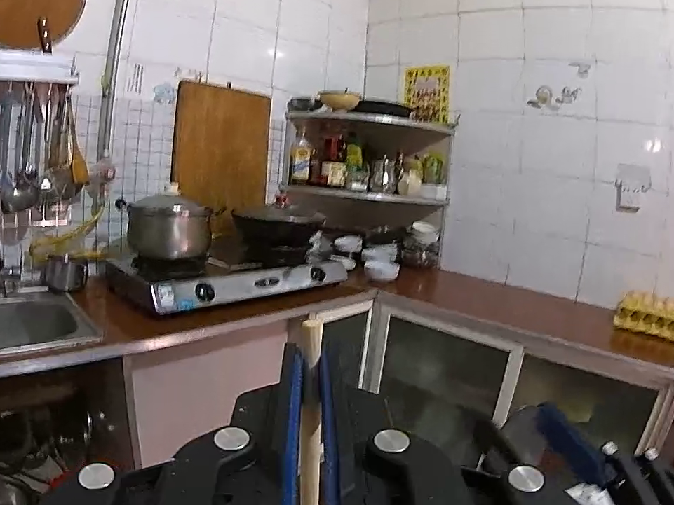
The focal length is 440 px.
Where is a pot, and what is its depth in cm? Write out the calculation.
Position in the image: (167, 225)
Opposite edges: (162, 194), (180, 259)
Size in the image = sqrt((180 - 162)**2 + (259 - 194)**2) = 67 px
Physical size ~ 18.4 cm
Distance = focal length * physical size / size in the image = 440 * 18.4 / 67 = 120.8 cm
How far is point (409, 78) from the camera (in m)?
1.998
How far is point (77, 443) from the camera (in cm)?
111.4
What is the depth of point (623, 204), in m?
1.363
